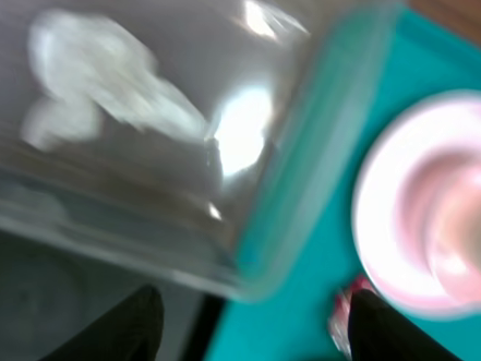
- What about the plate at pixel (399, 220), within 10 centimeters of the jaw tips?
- No
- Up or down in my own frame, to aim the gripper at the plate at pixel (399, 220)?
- Down
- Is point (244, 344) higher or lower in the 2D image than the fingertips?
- Lower
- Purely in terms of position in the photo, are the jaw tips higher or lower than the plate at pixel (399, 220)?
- Lower
